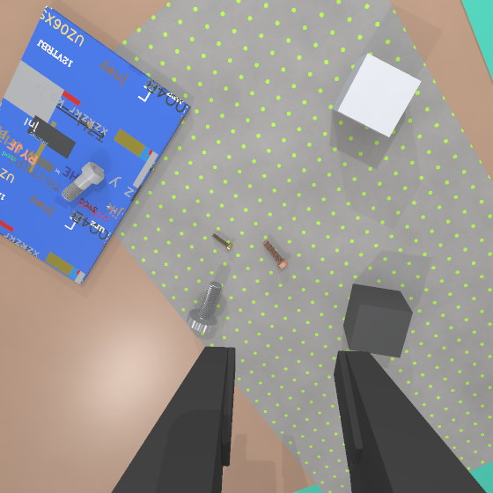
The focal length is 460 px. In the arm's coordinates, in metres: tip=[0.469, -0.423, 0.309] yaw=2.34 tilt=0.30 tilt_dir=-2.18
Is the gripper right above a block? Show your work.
Block: at (376, 94)
Going straight down, the gripper lands at: (285, 180)
Error right in the picture ≈ 0.062 m
Error up in the picture ≈ 0.073 m
Picture right, in the arm's axes = (cos(yaw), sin(yaw)) = (cos(2.34), sin(2.34)) = (-0.696, 0.718)
Picture up, in the arm's axes = (-sin(yaw), cos(yaw)) = (-0.718, -0.696)
Move = error right * picture right + error up * picture up = 0.062 * (-0.696, 0.718) + 0.073 * (-0.718, -0.696) = (-0.096, -0.006) m
Target = tip + move = (0.469, -0.423) + (-0.096, -0.006) = (0.373, -0.429) m
Distance to move = sqrt((-0.096)^2 + (-0.006)^2) = 0.096 m
Lined up (within 0.02 m)? 0.096 >= 0.02, so no
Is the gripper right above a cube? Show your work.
Cube: at (377, 320)
Going straight down, the gripper lands at: (285, 180)
Error right in the picture ≈ 0.083 m
Error up in the picture ≈ -0.110 m
Picture right, in the arm's axes = (cos(yaw), sin(yaw)) = (cos(2.34), sin(2.34)) = (-0.696, 0.718)
Picture up, in the arm's axes = (-sin(yaw), cos(yaw)) = (-0.718, -0.696)
Move = error right * picture right + error up * picture up = 0.083 * (-0.696, 0.718) + (-0.110) * (-0.718, -0.696) = (0.021, 0.136) m
Target = tip + move = (0.469, -0.423) + (0.021, 0.136) = (0.490, -0.287) m
Distance to move = sqrt(0.021^2 + 0.136^2) = 0.138 m
Lined up (within 0.02 m)? 0.138 >= 0.02, so no
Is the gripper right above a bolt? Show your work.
Bolt: at (275, 255)
Going straight down, the gripper lands at: (285, 180)
Error right in the picture ≈ -0.005 m
Error up in the picture ≈ -0.069 m
Picture right, in the arm's axes = (cos(yaw), sin(yaw)) = (cos(2.34), sin(2.34)) = (-0.696, 0.718)
Picture up, in the arm's axes = (-sin(yaw), cos(yaw)) = (-0.718, -0.696)
Move = error right * picture right + error up * picture up = -0.005 * (-0.696, 0.718) + (-0.069) * (-0.718, -0.696) = (0.053, 0.044) m
Target = tip + move = (0.469, -0.423) + (0.053, 0.044) = (0.522, -0.379) m
Distance to move = sqrt(0.053^2 + 0.044^2) = 0.069 m
Lined up (within 0.02 m)? 0.069 >= 0.02, so no
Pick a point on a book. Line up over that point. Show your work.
Book: at (71, 128)
Going straight down, the gripper lands at: (285, 180)
Error right in the picture ≈ -0.187 m
Error up in the picture ≈ 0.039 m
Picture right, in the arm's axes = (cos(yaw), sin(yaw)) = (cos(2.34), sin(2.34)) = (-0.696, 0.718)
Picture up, in the arm's axes = (-sin(yaw), cos(yaw)) = (-0.718, -0.696)
Move = error right * picture right + error up * picture up = -0.187 * (-0.696, 0.718) + 0.039 * (-0.718, -0.696) = (0.102, -0.161) m
Target = tip + move = (0.469, -0.423) + (0.102, -0.161) = (0.571, -0.584) m
Distance to move = sqrt(0.102^2 + (-0.161)^2) = 0.191 m
Lined up already (within 0.02 m)? 0.191 >= 0.02, so no
